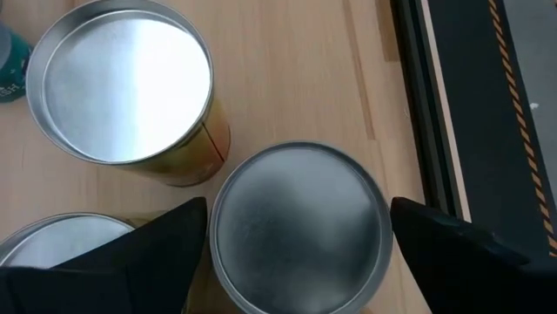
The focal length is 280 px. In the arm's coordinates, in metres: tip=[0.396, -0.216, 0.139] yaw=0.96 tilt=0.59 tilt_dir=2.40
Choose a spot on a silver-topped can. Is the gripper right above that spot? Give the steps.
Silver-topped can: at (300, 228)
Spot straight below the gripper: (303, 206)
Offset right in the image: about -0.004 m
Offset up in the image: about -0.009 m
Image right, in the arm's axes = (cos(yaw), sin(yaw)) = (cos(0.96), sin(0.96)) = (0.574, 0.819)
Image up, in the arm's axes = (-sin(yaw), cos(yaw)) = (-0.819, 0.574)
Move = offset right * image right + offset up * image up = -0.004 * (0.574, 0.819) + (-0.009) * (-0.819, 0.574) = (0.005, -0.008) m
Goal = tip + move = (0.396, -0.216) + (0.005, -0.008) = (0.401, -0.224) m
Distance to move = sqrt(0.005^2 + (-0.008)^2) = 0.009 m
Lined up (within 0.02 m)? 0.009 < 0.02, so yes
